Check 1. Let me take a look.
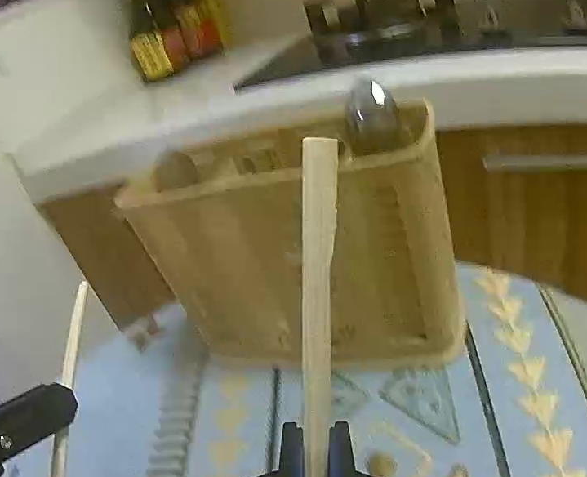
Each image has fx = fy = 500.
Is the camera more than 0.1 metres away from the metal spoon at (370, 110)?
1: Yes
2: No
1
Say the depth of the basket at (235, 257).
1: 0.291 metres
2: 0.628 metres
1
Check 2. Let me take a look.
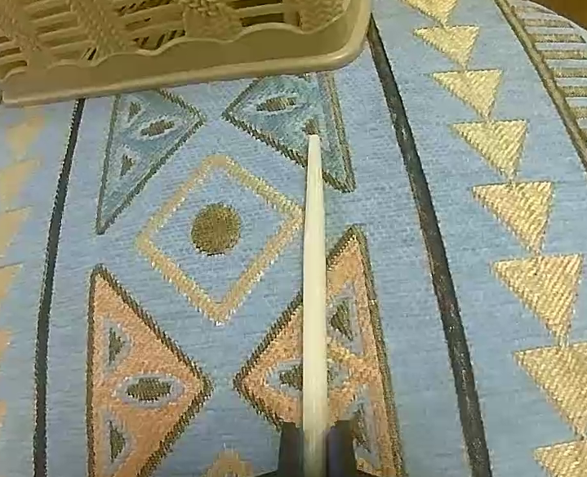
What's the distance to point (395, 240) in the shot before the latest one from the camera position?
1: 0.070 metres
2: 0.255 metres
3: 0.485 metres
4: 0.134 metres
2
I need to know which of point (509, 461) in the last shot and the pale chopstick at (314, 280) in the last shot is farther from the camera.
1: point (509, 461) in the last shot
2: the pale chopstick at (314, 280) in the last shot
2
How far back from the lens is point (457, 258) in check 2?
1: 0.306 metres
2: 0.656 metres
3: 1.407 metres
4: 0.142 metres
4
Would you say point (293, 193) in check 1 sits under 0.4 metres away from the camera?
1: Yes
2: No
1
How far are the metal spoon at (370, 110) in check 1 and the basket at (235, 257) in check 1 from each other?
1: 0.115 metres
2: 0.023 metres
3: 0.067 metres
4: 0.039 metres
1
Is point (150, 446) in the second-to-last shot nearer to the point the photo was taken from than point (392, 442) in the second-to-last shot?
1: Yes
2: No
2
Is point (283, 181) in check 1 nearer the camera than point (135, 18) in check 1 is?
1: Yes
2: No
1
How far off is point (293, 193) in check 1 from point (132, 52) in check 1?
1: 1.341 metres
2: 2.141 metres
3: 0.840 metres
3
